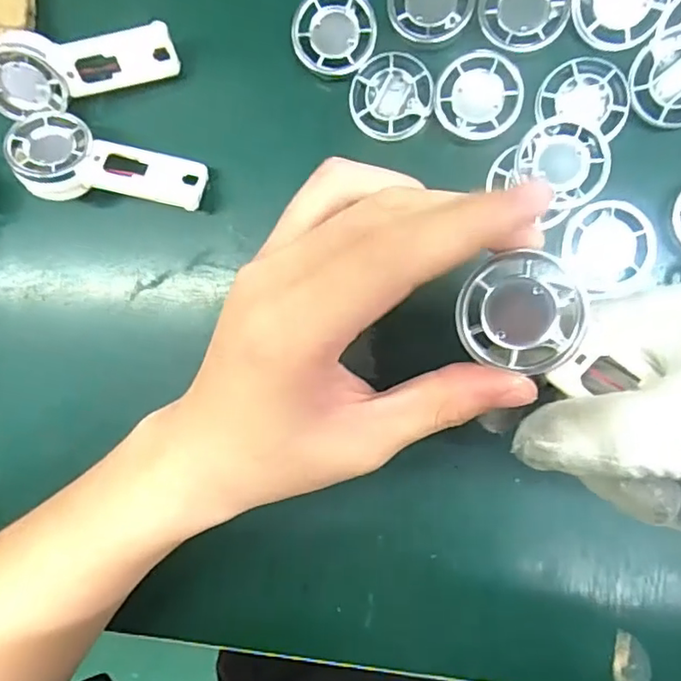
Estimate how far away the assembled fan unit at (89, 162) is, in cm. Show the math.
Endpoints: (4, 138), (199, 208)
True span ≈ 10.0 cm
Span in pixels = √((199 - 4)² + (208 - 138)²) = 207 px
Focal length ≈ 590 px
Distance from the camera = focal length · true span / span in pixels = 590 · 10.0 / 207 = 28.5 cm
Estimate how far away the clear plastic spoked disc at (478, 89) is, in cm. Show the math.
Endpoints: (478, 49), (478, 141)
True span ≈ 4.1 cm
Span in pixels = 141 - 49 = 92 px
Distance from the camera = focal length · true span / span in pixels = 590 · 4.1 / 92 = 26.3 cm
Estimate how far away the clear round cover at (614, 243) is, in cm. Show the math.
Endpoints: (608, 200), (608, 298)
True span ≈ 4.3 cm
Span in pixels = 298 - 200 = 98 px
Distance from the camera = focal length · true span / span in pixels = 590 · 4.3 / 98 = 25.9 cm
